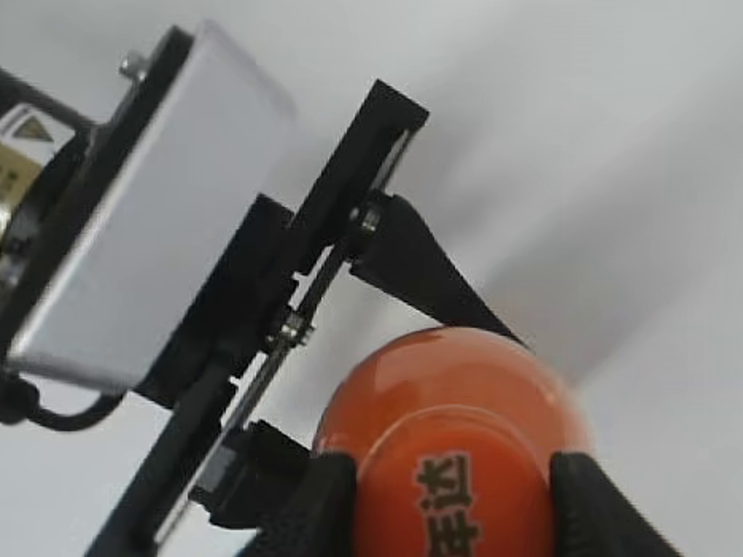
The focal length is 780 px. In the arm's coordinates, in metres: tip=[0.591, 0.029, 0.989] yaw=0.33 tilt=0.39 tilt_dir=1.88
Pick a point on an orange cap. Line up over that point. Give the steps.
Orange cap: at (455, 543)
Going straight down, the gripper lands at: (455, 516)
Gap right in the image ≈ -0.001 m
Gap up in the image ≈ 0.001 m
Image right, in the arm's axes = (cos(yaw), sin(yaw)) = (cos(0.33), sin(0.33)) = (0.946, 0.324)
Image up, in the arm's axes = (-sin(yaw), cos(yaw)) = (-0.324, 0.946)
Move = gap right · image right + gap up · image up = -0.001 · (0.946, 0.324) + 0.001 · (-0.324, 0.946) = (-0.001, 0.001) m
Goal = tip + move = (0.591, 0.029) + (-0.001, 0.001) = (0.590, 0.030) m
Distance to move = √((-0.001)² + 0.001²) = 0.001 m
Lined up before moving (within 0.02 m)? 0.001 < 0.02, so yes
